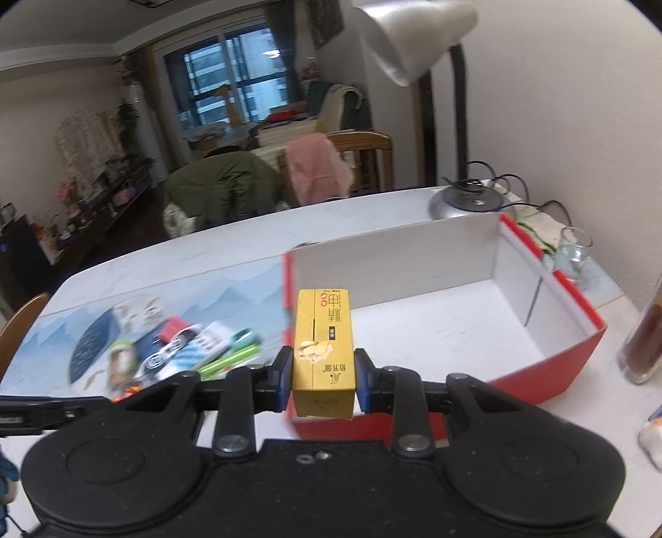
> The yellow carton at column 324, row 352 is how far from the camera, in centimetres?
14.0 cm
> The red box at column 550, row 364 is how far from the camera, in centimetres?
18.5 cm
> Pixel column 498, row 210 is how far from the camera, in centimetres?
49.3 cm
